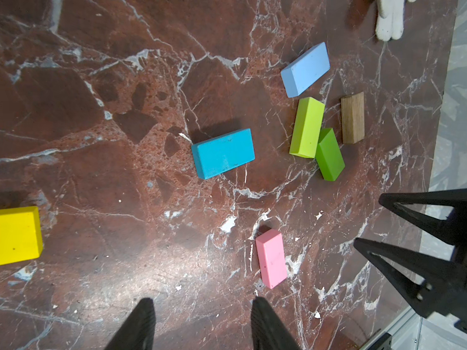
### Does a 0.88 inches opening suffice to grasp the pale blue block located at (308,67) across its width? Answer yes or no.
no

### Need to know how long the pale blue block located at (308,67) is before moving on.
2.5 inches

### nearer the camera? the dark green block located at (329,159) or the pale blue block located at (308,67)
the pale blue block

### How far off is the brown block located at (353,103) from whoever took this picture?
11.0 inches

